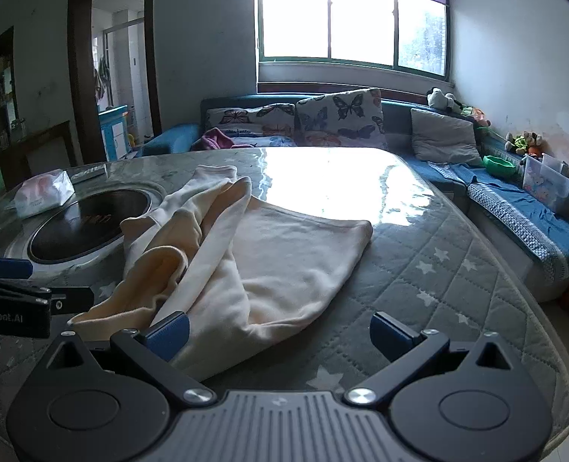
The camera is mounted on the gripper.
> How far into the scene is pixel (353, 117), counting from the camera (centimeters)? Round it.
176 cm
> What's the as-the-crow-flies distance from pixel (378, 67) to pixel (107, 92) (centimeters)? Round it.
329 cm
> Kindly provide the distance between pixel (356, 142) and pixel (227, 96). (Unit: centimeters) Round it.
97 cm
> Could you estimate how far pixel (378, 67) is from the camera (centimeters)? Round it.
234 cm
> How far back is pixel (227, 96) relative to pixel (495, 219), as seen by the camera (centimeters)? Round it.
68 cm
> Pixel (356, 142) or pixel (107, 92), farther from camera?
pixel (107, 92)
